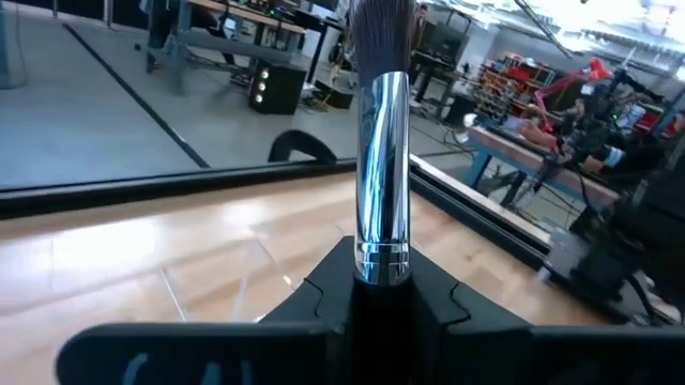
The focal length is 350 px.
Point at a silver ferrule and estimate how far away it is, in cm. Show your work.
Pixel: (381, 245)
Opposite edges: (382, 75), (382, 285)
Apparent span = 285 − 75 = 210 px
True span ≈ 4.5 cm
Distance from the camera = focal length × true span ÷ apparent span = 350 × 4.5 ÷ 210 = 7.5 cm
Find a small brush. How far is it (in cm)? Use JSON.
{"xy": [381, 17], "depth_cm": 7.5}
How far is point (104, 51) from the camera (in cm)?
326.9
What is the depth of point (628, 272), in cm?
42.9
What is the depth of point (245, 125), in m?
2.864
